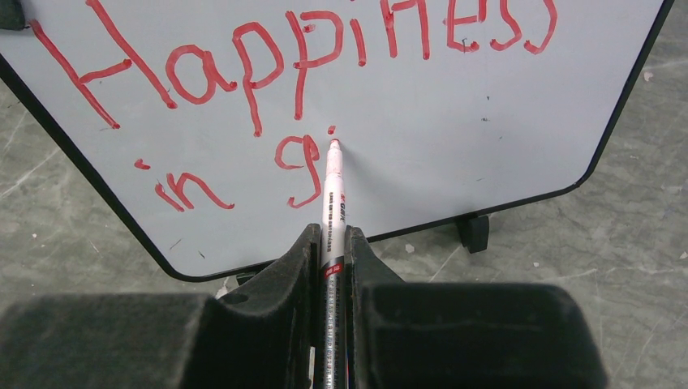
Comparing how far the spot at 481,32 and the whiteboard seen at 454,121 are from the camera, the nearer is the spot at 481,32.
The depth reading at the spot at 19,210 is 11 inches.
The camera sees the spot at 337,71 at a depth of 6 inches.
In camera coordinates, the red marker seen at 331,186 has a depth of 6 inches.
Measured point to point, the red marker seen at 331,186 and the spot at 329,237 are 1 inch apart.
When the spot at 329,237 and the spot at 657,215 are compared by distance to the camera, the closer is the spot at 329,237.
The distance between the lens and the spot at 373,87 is 7 inches.
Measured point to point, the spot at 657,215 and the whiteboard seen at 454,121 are 8 inches apart.
